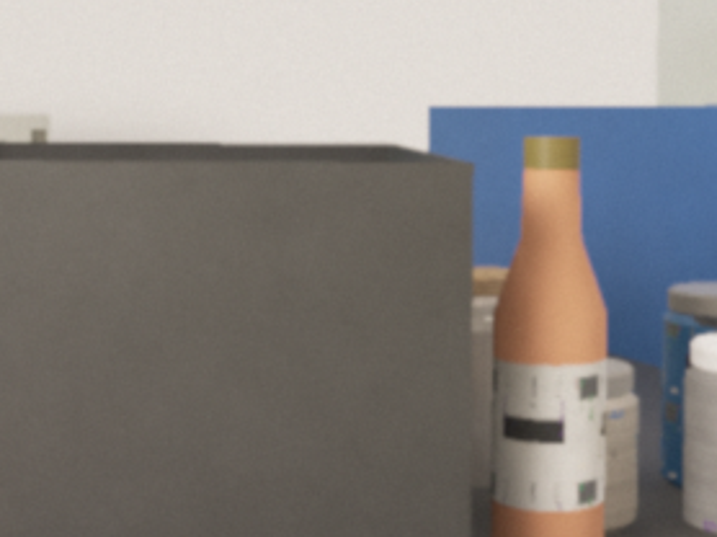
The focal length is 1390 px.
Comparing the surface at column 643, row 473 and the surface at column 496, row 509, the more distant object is the surface at column 643, row 473.
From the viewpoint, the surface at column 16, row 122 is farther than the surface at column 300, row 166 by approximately 76.2in.
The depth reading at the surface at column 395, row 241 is 25.3in.
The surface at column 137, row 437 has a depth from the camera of 25.4in.
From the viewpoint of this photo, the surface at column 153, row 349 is 25.2in away.
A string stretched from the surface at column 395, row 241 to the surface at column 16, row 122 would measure 80.6in.
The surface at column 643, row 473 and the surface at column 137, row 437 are 16.7in apart.
